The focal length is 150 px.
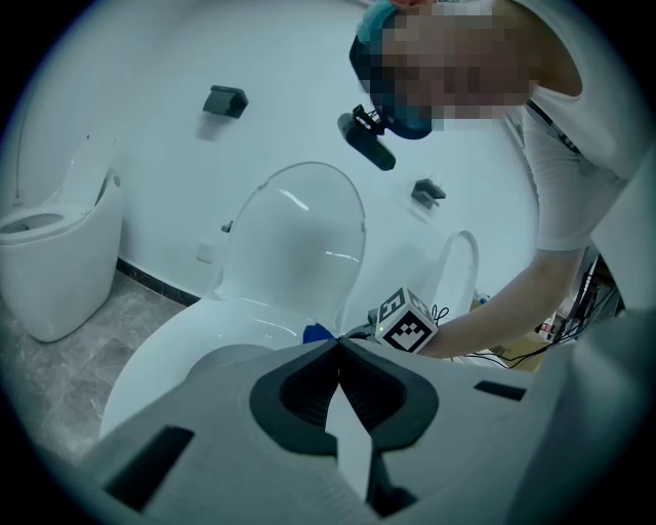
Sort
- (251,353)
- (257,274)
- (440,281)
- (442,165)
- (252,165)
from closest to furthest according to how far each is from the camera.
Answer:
(251,353), (257,274), (252,165), (440,281), (442,165)

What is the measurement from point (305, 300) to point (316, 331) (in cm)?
16.3

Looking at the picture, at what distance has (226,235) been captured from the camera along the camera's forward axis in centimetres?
64.0

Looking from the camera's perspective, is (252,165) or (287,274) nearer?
(287,274)

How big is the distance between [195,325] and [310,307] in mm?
270

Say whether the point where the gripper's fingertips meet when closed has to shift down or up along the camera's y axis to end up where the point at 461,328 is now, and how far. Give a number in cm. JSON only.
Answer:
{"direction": "down", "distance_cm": 4.6}

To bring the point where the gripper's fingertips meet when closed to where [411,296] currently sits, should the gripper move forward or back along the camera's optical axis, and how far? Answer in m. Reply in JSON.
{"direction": "forward", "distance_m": 0.104}

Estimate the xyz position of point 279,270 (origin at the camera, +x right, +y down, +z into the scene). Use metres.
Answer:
(-0.136, 0.019, 0.387)

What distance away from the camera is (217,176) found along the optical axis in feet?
1.845

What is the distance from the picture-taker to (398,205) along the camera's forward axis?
2.573 ft

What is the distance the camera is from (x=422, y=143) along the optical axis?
0.708 metres

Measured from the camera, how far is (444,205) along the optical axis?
0.853m

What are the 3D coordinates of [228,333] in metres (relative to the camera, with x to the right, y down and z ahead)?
(-0.203, 0.139, 0.255)

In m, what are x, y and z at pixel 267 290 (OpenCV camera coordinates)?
(-0.169, 0.072, 0.382)

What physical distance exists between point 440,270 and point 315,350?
816 millimetres

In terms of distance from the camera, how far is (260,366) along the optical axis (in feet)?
0.221

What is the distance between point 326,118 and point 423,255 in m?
0.953

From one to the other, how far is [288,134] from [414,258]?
964 mm

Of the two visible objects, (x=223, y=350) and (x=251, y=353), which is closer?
(x=223, y=350)

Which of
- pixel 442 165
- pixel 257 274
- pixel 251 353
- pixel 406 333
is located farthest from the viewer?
pixel 442 165

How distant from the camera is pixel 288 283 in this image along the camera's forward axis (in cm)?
39.5

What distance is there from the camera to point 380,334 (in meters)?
0.190

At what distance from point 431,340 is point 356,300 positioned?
687mm

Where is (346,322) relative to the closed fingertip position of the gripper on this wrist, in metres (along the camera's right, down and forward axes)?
(0.083, 0.309, 0.797)

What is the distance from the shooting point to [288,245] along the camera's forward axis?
38.7 centimetres

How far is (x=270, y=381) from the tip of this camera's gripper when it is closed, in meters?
0.065

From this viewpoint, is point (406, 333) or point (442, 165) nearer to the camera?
point (406, 333)
